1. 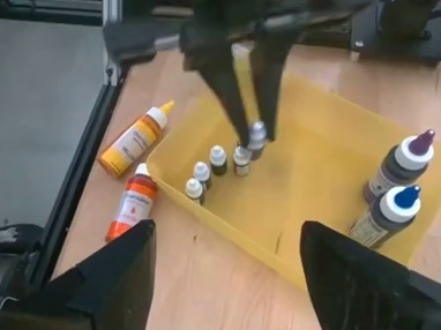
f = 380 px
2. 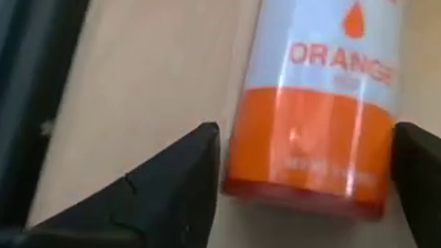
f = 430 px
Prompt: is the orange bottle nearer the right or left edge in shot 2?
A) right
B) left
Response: A)

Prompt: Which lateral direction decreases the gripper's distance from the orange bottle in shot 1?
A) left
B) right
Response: A)

